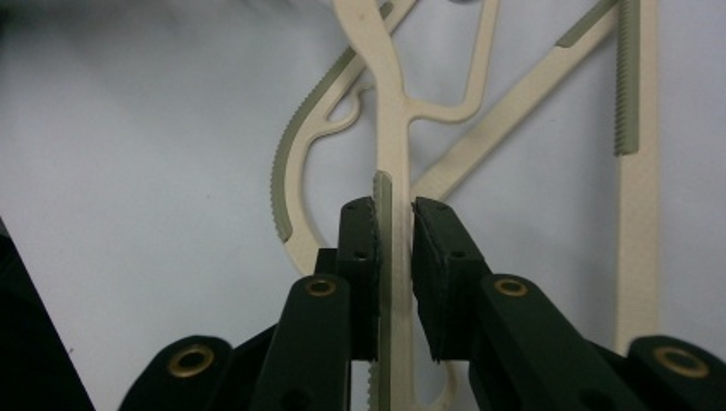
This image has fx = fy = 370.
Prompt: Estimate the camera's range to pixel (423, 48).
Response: about 16.5 centimetres

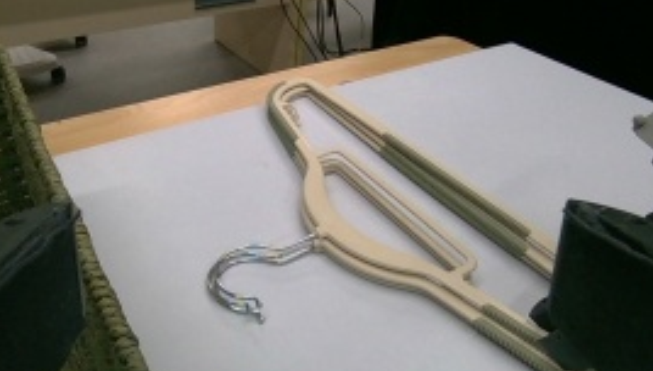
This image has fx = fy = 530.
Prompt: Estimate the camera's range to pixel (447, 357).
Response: about 30.5 centimetres

